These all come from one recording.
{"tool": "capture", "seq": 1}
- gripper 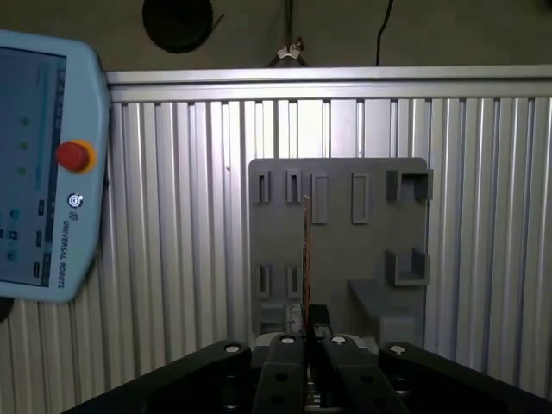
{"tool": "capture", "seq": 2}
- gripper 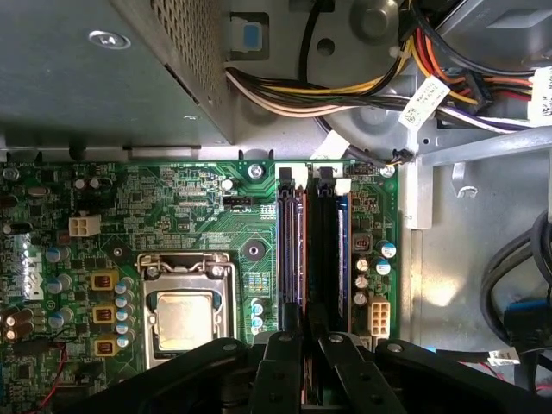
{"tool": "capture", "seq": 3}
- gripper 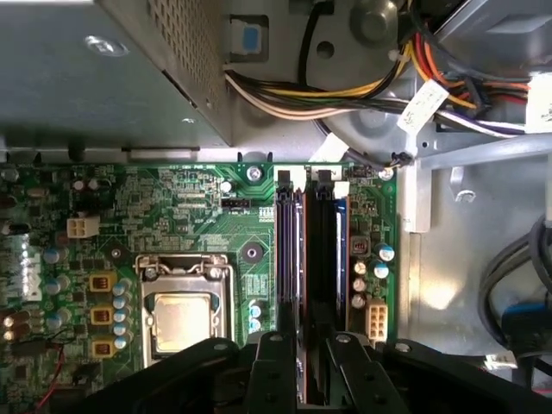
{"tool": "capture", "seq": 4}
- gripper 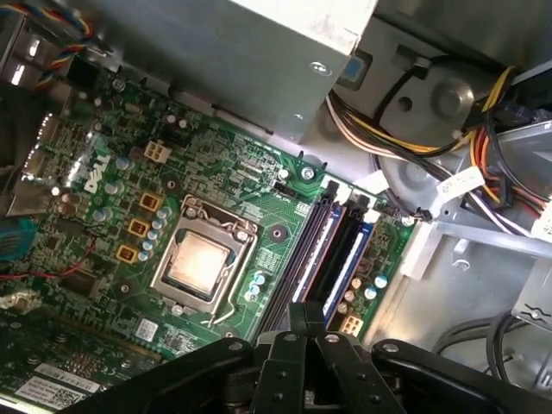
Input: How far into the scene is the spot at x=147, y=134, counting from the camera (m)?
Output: 0.216
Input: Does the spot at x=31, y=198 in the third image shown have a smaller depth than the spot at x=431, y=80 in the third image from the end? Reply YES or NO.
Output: NO.
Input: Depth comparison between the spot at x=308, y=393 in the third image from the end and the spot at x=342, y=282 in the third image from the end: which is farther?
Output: spot at x=342, y=282 in the third image from the end
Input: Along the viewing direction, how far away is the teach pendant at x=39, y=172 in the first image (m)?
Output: 0.378
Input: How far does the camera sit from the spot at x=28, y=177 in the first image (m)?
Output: 0.379
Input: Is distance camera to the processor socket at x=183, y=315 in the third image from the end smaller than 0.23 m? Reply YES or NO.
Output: YES.
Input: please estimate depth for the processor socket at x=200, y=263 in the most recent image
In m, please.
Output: 0.216
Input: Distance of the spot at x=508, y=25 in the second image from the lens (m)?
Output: 0.132
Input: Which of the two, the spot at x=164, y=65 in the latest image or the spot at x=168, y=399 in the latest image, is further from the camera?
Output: spot at x=164, y=65 in the latest image
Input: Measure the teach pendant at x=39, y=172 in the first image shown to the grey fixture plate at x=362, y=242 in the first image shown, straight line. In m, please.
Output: 0.377
